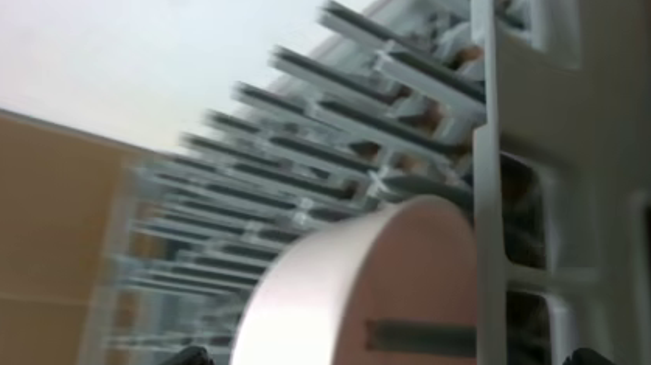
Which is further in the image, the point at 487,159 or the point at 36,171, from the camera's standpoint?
the point at 36,171

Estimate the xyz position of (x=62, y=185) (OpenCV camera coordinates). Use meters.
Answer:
(-0.335, 0.005, 0.687)

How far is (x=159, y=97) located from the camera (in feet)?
1.998

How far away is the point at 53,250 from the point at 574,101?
666 mm

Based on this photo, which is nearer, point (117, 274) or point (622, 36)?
point (622, 36)

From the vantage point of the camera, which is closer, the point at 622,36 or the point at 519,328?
the point at 519,328

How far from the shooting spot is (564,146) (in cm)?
14.8

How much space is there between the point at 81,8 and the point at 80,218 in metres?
0.312

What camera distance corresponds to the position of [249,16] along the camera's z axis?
1.474ft

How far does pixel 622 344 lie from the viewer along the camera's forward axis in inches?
5.45

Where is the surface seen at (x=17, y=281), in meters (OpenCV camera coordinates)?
(-0.363, 0.119, 0.636)

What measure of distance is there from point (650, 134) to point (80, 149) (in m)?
0.693

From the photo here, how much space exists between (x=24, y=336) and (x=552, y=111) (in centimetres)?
66.9

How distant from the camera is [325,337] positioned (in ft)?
0.425

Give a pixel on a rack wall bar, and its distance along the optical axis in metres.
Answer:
[488, 152], 0.128 metres

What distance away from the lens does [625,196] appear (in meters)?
0.159

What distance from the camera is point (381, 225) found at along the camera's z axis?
145mm

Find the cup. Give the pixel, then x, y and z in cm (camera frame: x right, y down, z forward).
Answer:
(348, 339), at (0.6, 4.1, 13.0)

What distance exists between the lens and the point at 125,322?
20.34 inches
